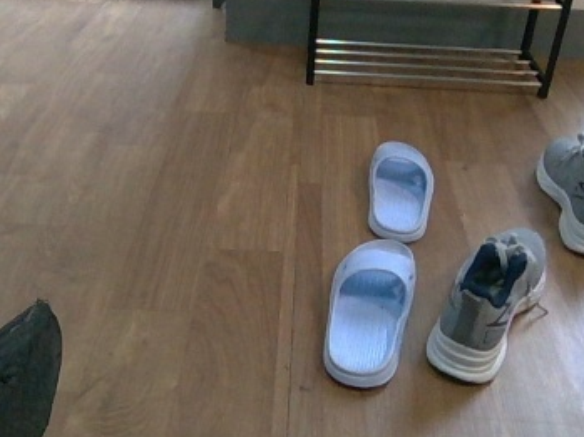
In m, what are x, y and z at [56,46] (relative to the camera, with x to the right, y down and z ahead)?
(-0.560, -0.409, 1.546)

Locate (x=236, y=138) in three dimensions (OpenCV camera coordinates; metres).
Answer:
(-0.100, -0.146, 1.201)

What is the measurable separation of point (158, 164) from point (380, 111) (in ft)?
1.496

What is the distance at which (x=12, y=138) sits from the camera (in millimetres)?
1181

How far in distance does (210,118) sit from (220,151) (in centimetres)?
13.0

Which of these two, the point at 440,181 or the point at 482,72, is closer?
the point at 440,181

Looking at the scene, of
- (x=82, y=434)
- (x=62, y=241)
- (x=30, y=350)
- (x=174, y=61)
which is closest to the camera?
(x=30, y=350)

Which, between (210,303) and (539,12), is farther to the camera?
(539,12)

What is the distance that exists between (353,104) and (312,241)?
465 millimetres

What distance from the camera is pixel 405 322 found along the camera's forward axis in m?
0.812

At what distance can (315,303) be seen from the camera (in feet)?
2.801

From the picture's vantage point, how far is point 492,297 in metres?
0.758

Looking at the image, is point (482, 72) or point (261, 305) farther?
point (482, 72)

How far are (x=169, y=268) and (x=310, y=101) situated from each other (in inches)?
22.46

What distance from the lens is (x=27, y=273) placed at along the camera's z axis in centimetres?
88.0

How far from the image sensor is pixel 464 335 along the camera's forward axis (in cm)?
76.7

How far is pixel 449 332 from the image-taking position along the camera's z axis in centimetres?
77.7

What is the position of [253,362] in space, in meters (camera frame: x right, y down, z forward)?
(-0.045, 0.164, 0.775)

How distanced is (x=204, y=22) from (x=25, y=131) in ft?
2.178

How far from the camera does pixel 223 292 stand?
86.3 cm

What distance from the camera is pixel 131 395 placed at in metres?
0.727

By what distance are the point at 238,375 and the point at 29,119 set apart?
2.435 ft

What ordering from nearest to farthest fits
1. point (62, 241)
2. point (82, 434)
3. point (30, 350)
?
point (30, 350)
point (82, 434)
point (62, 241)
